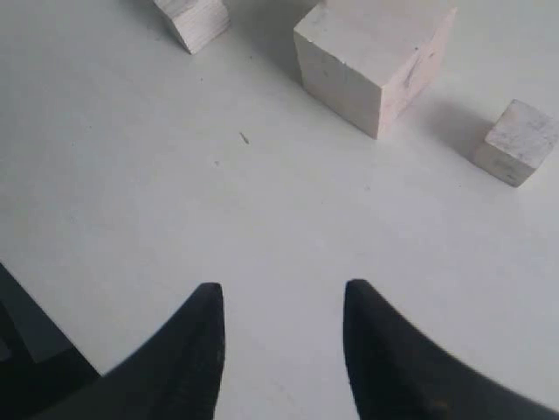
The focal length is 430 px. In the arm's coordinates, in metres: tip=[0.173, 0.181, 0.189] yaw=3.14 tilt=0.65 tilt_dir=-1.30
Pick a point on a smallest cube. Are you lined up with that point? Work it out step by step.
Smallest cube: pixel (522, 137)
Where the gripper would land if it went straight down: (328, 312)
Error right in the picture ≈ 0.134 m
Error up in the picture ≈ 0.116 m
Picture right, in the arm's axes = (cos(yaw), sin(yaw)) = (cos(3.14), sin(3.14)) = (-1.000, 0.002)
Picture up, in the arm's axes = (-sin(yaw), cos(yaw)) = (-0.002, -1.000)
Move = error right × picture right + error up × picture up = 0.134 × (-1.000, 0.002) + 0.116 × (-0.002, -1.000) = (-0.134, -0.116) m
Target = tip + move = (0.173, 0.181) + (-0.134, -0.116) = (0.039, 0.065) m
Length of the move = √((-0.134)² + (-0.116)²) = 0.177 m
Lined up (within 0.02 m)? 0.177 ≥ 0.02, so no
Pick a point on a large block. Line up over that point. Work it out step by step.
Large block: pixel (369, 54)
Where the gripper would land if it went straight down: (328, 312)
Error right in the picture ≈ 0.034 m
Error up in the picture ≈ 0.167 m
Picture right, in the arm's axes = (cos(yaw), sin(yaw)) = (cos(3.14), sin(3.14)) = (-1.000, 0.002)
Picture up, in the arm's axes = (-sin(yaw), cos(yaw)) = (-0.002, -1.000)
Move = error right × picture right + error up × picture up = 0.034 × (-1.000, 0.002) + 0.167 × (-0.002, -1.000) = (-0.034, -0.167) m
Target = tip + move = (0.173, 0.181) + (-0.034, -0.167) = (0.139, 0.014) m
Length of the move = √((-0.034)² + (-0.167)²) = 0.170 m
Lined up to begin with (within 0.02 m)? 0.170 ≥ 0.02, so no
